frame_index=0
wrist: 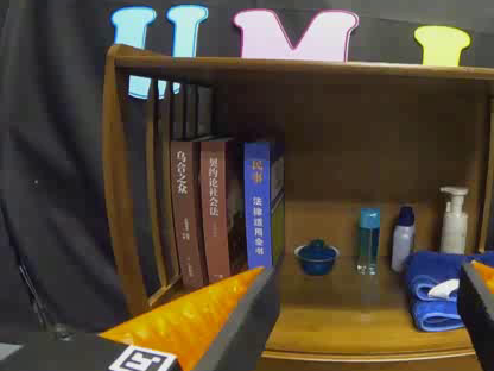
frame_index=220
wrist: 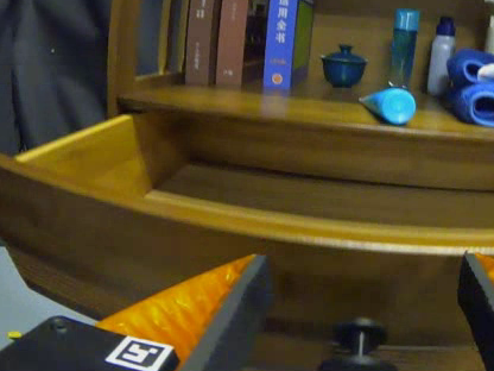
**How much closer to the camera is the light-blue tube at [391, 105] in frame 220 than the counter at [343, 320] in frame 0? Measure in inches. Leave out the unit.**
8.4

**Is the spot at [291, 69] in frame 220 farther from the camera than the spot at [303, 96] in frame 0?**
No.

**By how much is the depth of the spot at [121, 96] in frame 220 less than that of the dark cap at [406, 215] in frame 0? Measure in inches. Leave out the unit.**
11.4

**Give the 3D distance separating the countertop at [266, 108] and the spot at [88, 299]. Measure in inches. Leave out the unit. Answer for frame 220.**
9.3

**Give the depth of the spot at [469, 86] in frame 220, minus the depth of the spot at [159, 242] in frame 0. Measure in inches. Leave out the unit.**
-10.2

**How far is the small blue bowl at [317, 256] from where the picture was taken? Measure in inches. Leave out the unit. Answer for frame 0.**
25.9

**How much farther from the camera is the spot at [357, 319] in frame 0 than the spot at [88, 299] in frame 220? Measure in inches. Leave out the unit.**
11.0

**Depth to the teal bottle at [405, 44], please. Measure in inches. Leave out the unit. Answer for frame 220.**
17.7

